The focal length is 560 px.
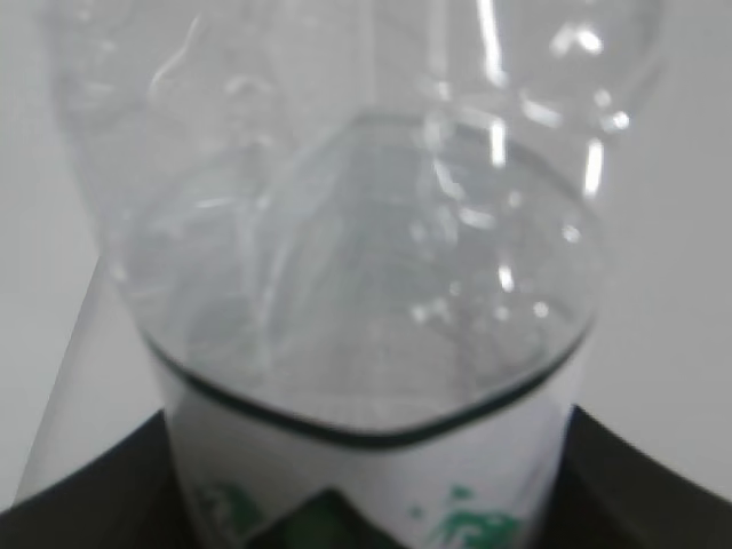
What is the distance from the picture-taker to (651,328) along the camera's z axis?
422 mm

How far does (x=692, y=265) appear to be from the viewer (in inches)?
16.72

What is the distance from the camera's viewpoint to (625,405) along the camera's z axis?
1.356ft

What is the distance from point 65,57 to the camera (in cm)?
49.1

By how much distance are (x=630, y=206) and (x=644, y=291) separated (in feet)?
0.230

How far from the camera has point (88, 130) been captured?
51.0cm

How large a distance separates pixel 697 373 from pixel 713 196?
0.445 feet

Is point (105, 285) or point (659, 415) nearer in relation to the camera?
point (659, 415)

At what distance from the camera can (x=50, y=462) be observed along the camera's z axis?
0.474m

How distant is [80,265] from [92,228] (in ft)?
0.129

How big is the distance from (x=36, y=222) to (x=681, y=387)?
51.5 centimetres

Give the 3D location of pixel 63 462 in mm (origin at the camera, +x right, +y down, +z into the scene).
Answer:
(-256, 175, 475)

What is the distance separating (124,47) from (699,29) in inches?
19.41

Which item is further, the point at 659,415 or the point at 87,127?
the point at 87,127

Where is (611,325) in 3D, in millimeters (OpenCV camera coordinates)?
(186, 55, 434)

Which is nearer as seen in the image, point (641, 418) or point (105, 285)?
point (641, 418)

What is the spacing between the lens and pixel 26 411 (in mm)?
461

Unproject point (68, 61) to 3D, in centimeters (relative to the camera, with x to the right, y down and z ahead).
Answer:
(-26.2, -16.8, 49.3)

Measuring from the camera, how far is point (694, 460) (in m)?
0.390

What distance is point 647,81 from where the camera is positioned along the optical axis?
47.9 cm

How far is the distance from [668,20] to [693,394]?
310mm
